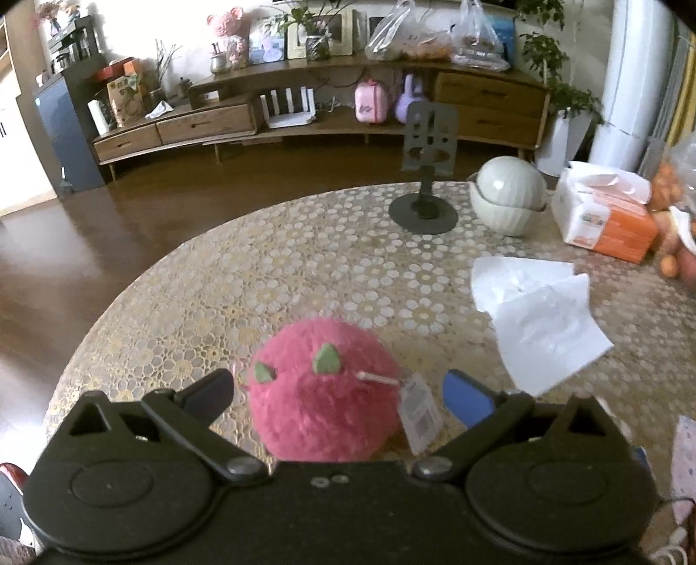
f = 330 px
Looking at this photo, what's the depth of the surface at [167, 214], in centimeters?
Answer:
131.2 cm
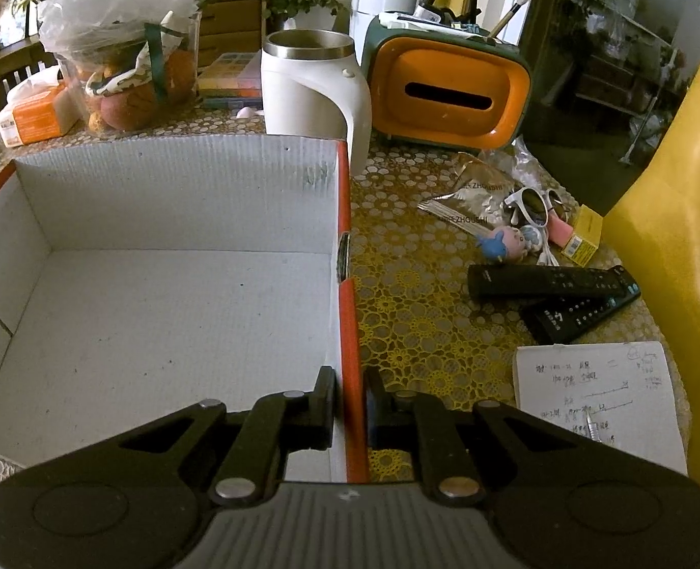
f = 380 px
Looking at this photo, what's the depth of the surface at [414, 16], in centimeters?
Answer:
36.8 cm
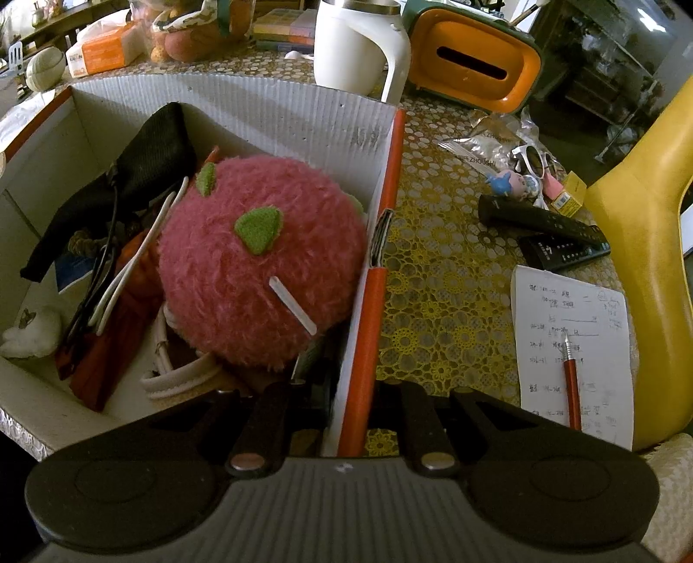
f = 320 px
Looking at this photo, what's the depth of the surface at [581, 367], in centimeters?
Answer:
23.7 cm
